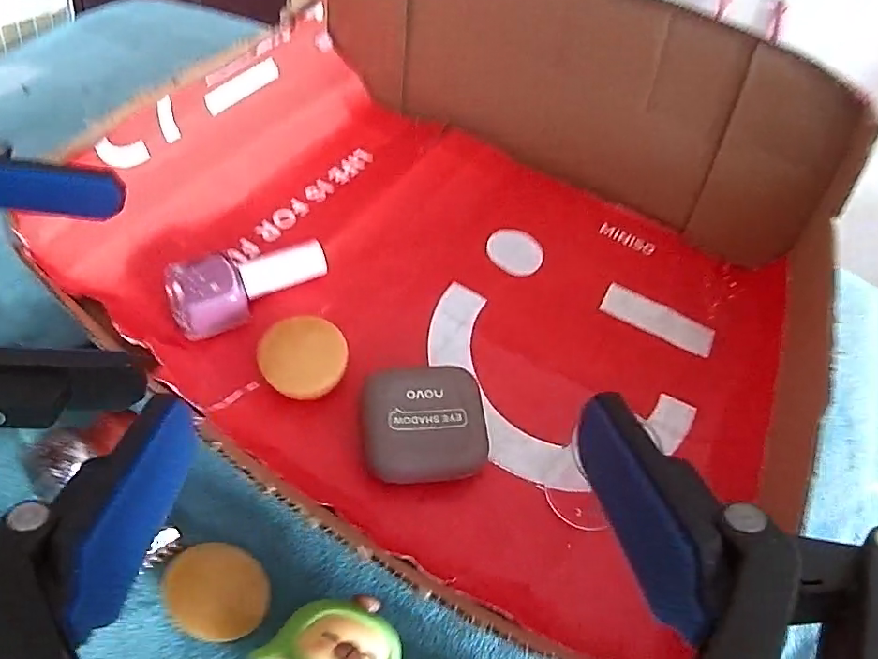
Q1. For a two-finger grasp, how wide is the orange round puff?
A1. 3.8 cm.

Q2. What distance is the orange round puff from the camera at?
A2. 23.1 cm.

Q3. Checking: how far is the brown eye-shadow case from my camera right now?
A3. 21.2 cm.

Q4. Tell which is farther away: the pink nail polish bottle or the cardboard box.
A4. The cardboard box.

